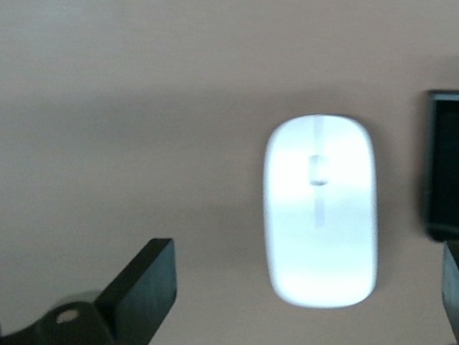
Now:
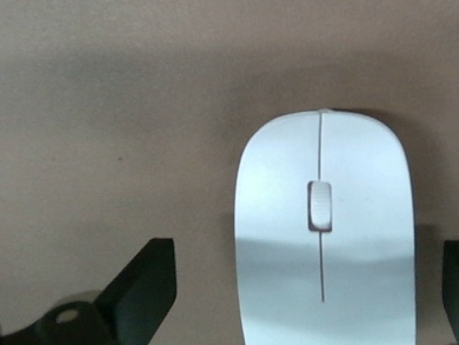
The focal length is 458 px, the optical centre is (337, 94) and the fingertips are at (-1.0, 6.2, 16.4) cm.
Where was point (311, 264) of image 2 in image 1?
[312, 205]
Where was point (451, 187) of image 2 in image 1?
[396, 159]
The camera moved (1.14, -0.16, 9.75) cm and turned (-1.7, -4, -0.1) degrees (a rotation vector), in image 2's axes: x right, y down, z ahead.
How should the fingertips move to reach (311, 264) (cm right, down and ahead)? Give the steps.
Match in image 1: (312, 205)
Lens distortion: small
Without the rotation = (312, 205) rotated by (1.7, 4, 0.1) degrees = (344, 191)
Parallax in y = 191 - 264 = -73 px
Pixels from centre = 191 - 94 = 97 px
Depth = (focal length * move down - pixels from centre * move ahead) / parallax = (458 * (-0.16) - 97 * 9.75) / (-73) = (-73.28 - 945.75) / (-73) = -1019.03 / (-73) = 14.0 cm
Right of the camera = (x - centre x) * depth / focal length = (311 - 337) * 14.0 / 458 = -0.8 cm
Down from the camera = (y - centre y) * depth / focal length = (264 - 94) * 14.0 / 458 = 5.2 cm
Offset = (right, down, depth) - fingertips = (-0.8, 5.2, 14.0) - (-1.0, 6.2, 16.4) = (0.2, -1.0, -2.4) cm
Between the fingers? maybe
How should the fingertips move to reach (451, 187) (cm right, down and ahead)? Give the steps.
Match in image 1: (396, 159)
Lens distortion: small
Without the rotation = (396, 159) rotated by (1.7, 4, 0.1) degrees = (428, 146)
Parallax in y = 146 - 187 = -41 px
Pixels from centre = 146 - 94 = 52 px
Depth = (focal length * move down - pixels from centre * move ahead) / parallax = (458 * (-0.16) - 52 * 9.75) / (-41) = (-73.28 - 507) / (-41) = -580.28 / (-41) = 14.2 cm
Right of the camera = (x - centre x) * depth / focal length = (451 - 337) * 14.2 / 458 = 3.5 cm
Down from the camera = (y - centre y) * depth / focal length = (187 - 94) * 14.2 / 458 = 2.9 cm
Offset = (right, down, depth) - fingertips = (3.5, 2.9, 14.2) - (-1.0, 6.2, 16.4) = (4.5, -3.3, -2.2) cm
Between the fingers? no
